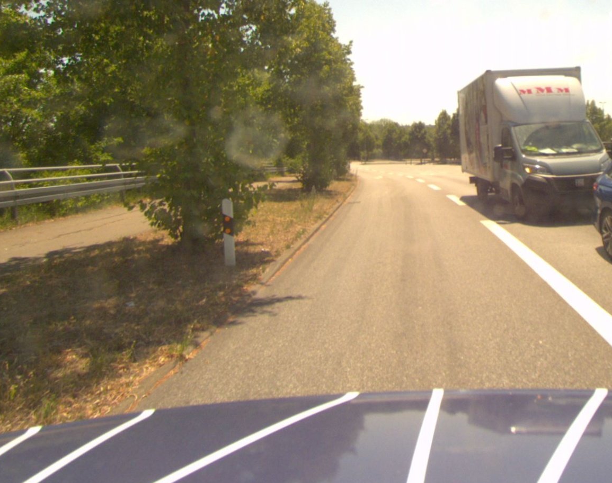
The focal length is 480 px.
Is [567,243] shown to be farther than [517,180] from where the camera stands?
No

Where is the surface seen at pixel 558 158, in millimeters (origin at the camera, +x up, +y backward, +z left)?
(1544, -8635, -4992)

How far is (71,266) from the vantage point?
8182 millimetres

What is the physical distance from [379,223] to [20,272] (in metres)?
6.18

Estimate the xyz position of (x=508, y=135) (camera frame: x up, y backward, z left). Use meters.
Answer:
(2.16, -9.38, -4.26)

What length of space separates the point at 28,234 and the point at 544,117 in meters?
10.7

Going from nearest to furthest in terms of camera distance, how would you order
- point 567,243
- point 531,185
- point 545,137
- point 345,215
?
point 567,243 → point 531,185 → point 545,137 → point 345,215

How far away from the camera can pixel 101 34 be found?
6737 mm

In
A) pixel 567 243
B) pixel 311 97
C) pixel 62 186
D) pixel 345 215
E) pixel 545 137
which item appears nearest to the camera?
pixel 567 243

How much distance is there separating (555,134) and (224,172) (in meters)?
6.58

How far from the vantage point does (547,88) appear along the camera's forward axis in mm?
9466

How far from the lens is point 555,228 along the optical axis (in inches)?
332

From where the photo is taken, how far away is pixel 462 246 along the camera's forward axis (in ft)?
25.7

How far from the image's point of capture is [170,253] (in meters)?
8.46

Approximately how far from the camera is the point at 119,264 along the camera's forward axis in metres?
7.92

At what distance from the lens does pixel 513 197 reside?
9094 mm

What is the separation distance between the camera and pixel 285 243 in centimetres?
909

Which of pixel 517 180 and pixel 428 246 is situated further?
pixel 517 180

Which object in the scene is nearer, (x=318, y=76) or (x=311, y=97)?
(x=318, y=76)

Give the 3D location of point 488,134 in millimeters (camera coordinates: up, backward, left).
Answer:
(2345, -10211, -4128)

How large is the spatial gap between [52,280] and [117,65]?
294 centimetres

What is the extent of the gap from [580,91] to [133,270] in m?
9.26

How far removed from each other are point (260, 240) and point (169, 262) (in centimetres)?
184
